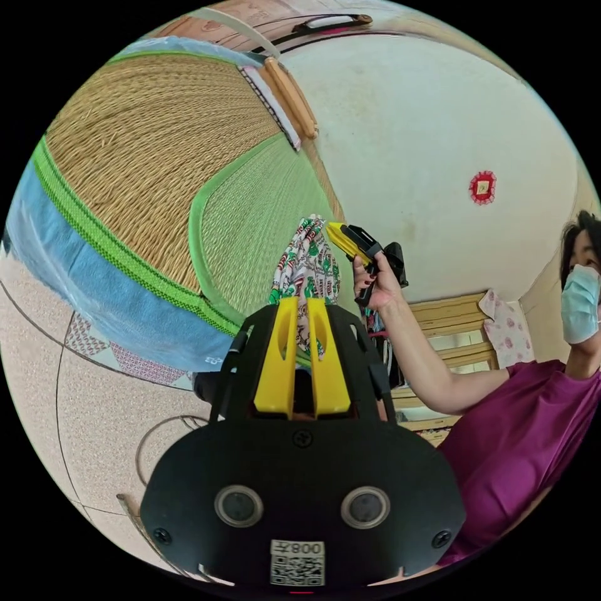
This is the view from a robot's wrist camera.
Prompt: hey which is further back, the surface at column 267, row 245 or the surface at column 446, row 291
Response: surface at column 446, row 291

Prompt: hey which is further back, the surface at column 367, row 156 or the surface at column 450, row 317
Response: surface at column 450, row 317

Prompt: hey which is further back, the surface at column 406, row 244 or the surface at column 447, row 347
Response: surface at column 447, row 347

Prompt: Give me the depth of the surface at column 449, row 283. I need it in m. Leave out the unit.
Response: 2.12

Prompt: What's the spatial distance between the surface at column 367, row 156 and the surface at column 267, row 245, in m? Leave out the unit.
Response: 1.34

